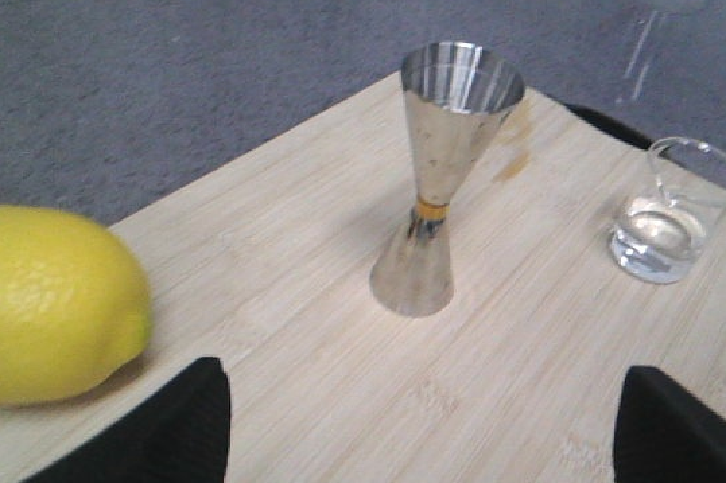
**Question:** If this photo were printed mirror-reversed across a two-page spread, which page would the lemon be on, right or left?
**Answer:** right

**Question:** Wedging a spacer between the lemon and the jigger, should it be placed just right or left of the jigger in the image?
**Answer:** left

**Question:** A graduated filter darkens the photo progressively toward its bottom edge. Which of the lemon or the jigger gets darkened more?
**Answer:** the lemon

